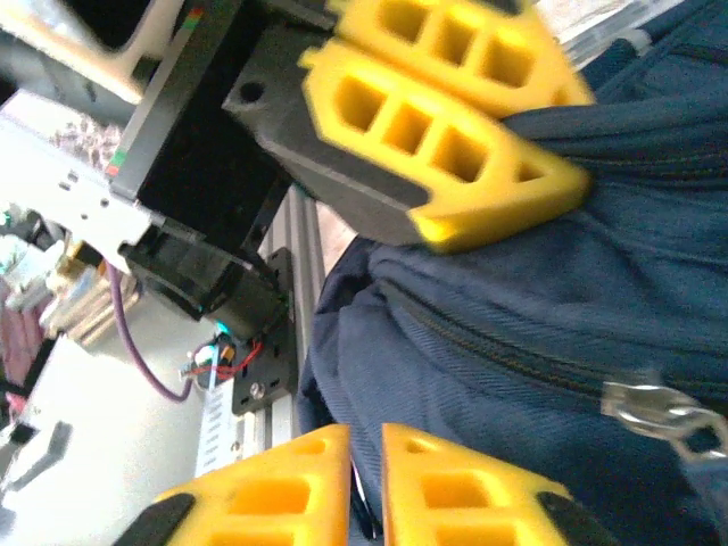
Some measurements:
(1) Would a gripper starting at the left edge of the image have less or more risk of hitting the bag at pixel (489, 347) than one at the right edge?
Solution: Less
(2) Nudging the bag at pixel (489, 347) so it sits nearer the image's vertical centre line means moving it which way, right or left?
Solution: Left
